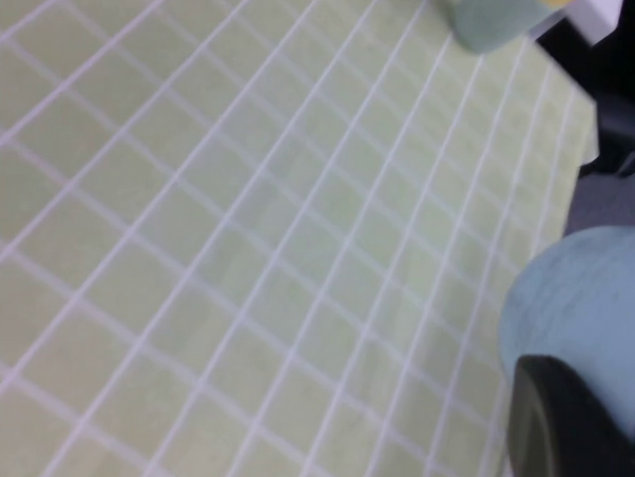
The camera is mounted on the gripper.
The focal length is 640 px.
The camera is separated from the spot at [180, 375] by 32.1 cm.
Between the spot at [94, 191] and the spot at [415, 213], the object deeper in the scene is the spot at [415, 213].
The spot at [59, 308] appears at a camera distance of 30.2 cm.
